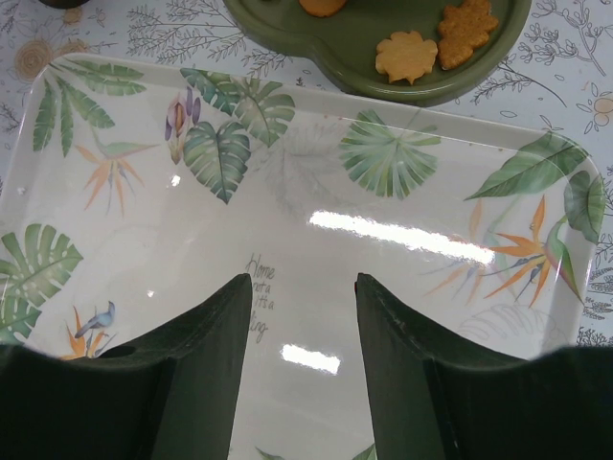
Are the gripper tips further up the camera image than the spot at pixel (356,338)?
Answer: Yes
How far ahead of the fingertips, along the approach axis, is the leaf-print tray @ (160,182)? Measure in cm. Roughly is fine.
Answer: Approx. 15 centimeters
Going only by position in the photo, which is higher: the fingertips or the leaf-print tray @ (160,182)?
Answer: The leaf-print tray @ (160,182)
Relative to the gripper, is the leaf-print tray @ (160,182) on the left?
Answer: Yes
